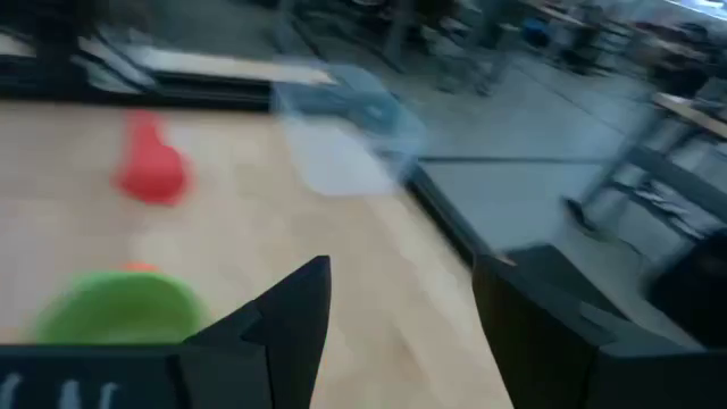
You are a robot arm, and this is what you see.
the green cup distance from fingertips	17.9 centimetres
